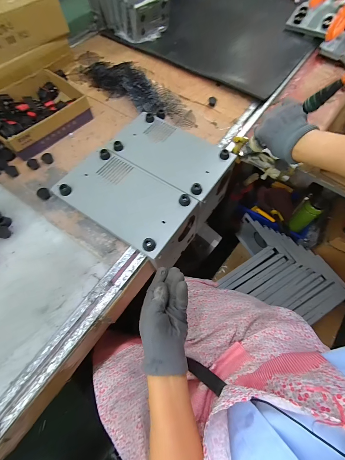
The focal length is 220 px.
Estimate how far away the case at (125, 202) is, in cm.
50.8
